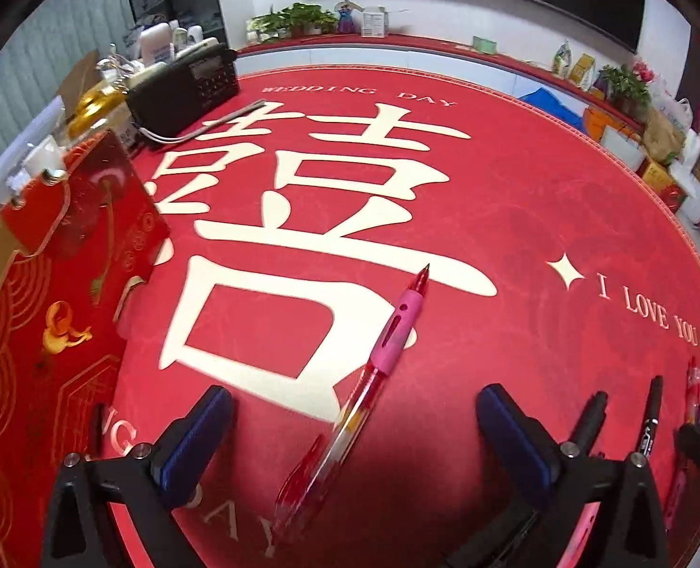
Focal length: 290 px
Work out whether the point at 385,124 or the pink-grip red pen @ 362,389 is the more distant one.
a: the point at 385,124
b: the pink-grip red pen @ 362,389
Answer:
a
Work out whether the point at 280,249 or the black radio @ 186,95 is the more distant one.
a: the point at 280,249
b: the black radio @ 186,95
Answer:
b
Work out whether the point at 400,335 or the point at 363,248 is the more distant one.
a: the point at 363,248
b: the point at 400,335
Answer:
a
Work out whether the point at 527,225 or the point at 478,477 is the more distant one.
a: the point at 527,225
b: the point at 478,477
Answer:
a
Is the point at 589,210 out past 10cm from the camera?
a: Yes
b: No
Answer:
a
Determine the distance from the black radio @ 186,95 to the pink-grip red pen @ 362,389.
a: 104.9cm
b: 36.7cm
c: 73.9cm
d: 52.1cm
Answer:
b
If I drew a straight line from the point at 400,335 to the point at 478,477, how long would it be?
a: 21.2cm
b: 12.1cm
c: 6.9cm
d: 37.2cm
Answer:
c
